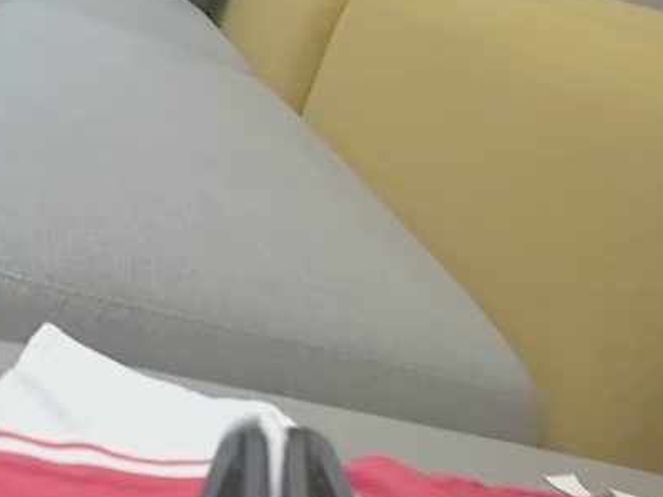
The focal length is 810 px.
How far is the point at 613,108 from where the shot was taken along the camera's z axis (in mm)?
866

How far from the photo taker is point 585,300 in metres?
0.807

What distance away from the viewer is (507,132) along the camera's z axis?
3.351 ft

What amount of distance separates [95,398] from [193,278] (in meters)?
0.255

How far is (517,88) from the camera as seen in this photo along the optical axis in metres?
1.035

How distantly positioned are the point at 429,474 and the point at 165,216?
347mm

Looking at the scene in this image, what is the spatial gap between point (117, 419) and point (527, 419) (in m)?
0.481

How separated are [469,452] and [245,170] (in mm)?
488

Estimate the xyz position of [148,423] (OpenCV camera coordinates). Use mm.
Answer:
(-84, 80, 362)

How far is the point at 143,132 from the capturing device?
0.867m

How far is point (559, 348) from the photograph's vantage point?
817 millimetres

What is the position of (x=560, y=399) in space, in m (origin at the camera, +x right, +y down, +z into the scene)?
(0.222, 0.147, 0.791)

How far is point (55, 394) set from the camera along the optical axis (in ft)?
1.152

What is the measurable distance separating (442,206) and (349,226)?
27.3 cm

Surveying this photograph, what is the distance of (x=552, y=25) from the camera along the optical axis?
3.421 ft

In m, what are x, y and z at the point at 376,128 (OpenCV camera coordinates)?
(0.069, -0.186, 1.354)

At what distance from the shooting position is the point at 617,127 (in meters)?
0.857

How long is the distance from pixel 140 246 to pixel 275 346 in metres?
0.128
